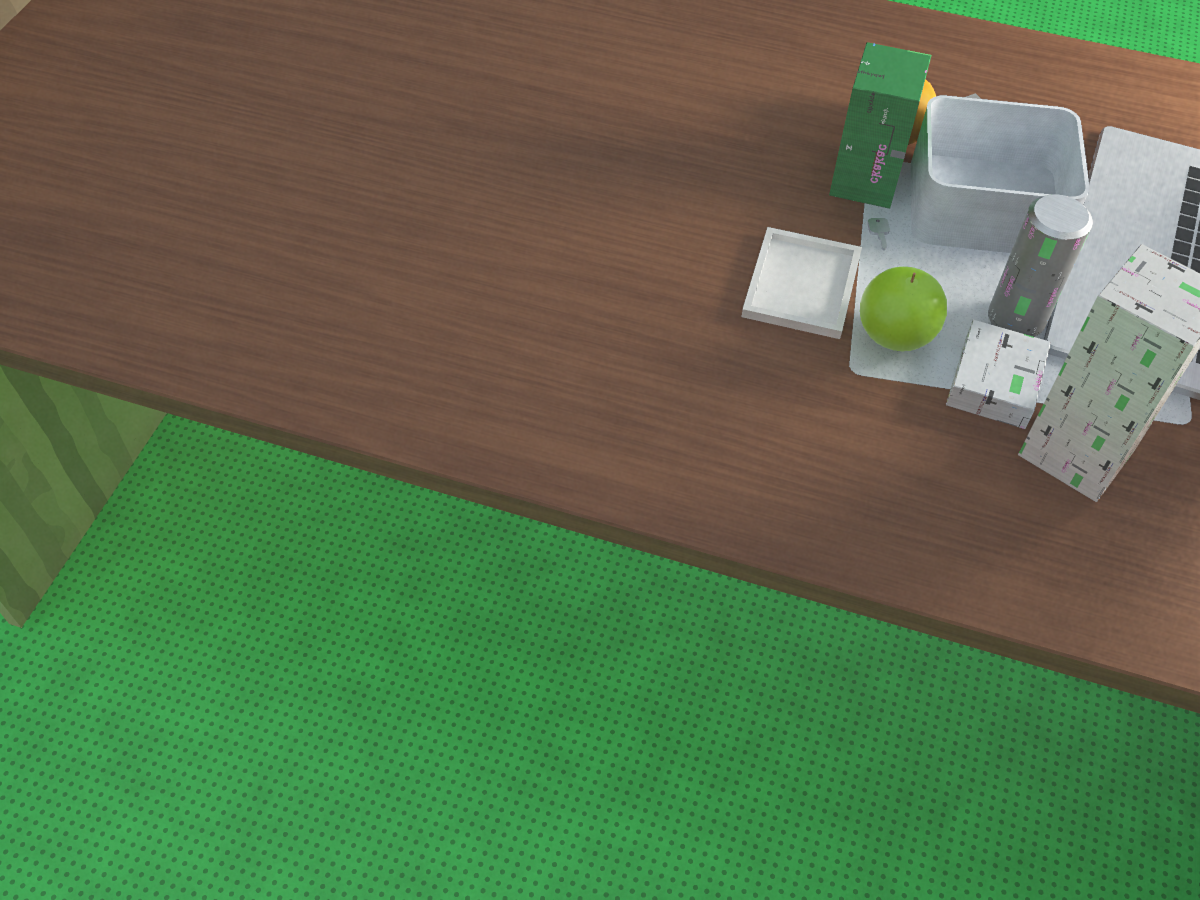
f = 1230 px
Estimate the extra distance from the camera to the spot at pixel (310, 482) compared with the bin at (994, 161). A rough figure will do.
~60 cm
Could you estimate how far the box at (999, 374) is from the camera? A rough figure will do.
~106 cm
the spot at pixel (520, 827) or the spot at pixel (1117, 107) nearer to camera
the spot at pixel (1117, 107)
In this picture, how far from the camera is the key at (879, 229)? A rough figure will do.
~120 cm
